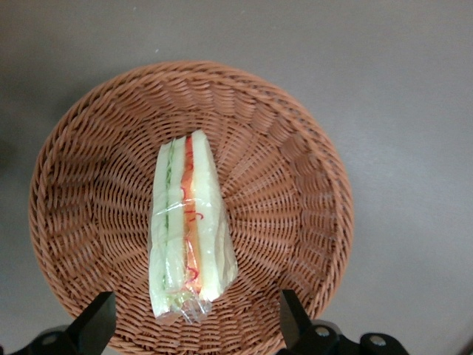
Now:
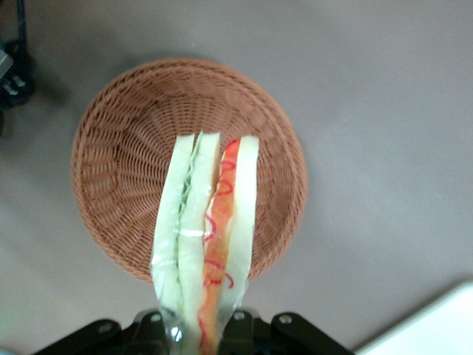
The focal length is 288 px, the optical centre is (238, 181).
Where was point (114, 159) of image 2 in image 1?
[91, 218]
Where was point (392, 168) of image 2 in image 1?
[436, 139]
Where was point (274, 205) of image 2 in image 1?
[308, 223]
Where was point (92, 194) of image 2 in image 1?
[71, 272]
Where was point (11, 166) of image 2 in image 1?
out of view
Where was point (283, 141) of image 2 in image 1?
[305, 138]
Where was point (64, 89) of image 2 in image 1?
[4, 146]
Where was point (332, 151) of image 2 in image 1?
[359, 137]
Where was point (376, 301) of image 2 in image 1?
[457, 304]
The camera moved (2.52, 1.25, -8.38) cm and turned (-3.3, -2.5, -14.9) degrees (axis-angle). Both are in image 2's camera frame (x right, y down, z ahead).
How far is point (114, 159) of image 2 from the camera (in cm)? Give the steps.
Same point in image 1: (91, 218)
Lens distortion: small
With the camera's turn undone = (91, 218) rotated by (3.3, 2.5, 14.9) degrees = (104, 164)
Parallax in x = 104 - 114 = -10 px
Pixels from centre = 104 - 238 = -134 px
Depth = (focal length * move right - pixels from centre * move ahead) / parallax = (288 * 2.52 - (-134) * (-8.38)) / (-10) = (725.76 - 1122.92) / (-10) = -397.16 / (-10) = 39.7 cm
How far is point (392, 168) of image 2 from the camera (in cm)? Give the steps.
Same point in image 1: (436, 139)
Lens distortion: small
With the camera's turn undone = (436, 139) rotated by (3.3, 2.5, 14.9) degrees = (463, 177)
Parallax in x = 463 - 392 = 71 px
Pixels from centre = 463 - 238 = 225 px
Depth = (focal length * move right - pixels from centre * move ahead) / parallax = (288 * 2.52 - 225 * (-8.38)) / 71 = (725.76 - (-1885.5)) / 71 = 2611.26 / 71 = 36.8 cm
